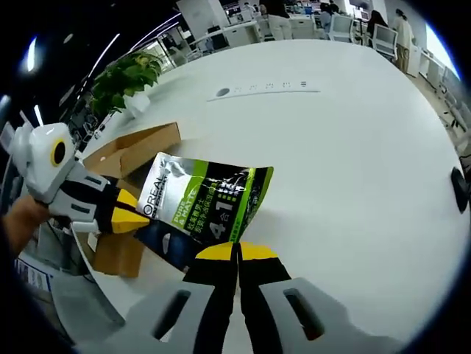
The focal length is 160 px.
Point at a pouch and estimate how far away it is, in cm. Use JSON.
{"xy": [206, 206], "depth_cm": 14.7}
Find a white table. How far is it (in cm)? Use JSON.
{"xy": [354, 147], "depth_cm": 18.5}
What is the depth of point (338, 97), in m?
0.24
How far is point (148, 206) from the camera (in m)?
0.16
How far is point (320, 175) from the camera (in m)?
0.18
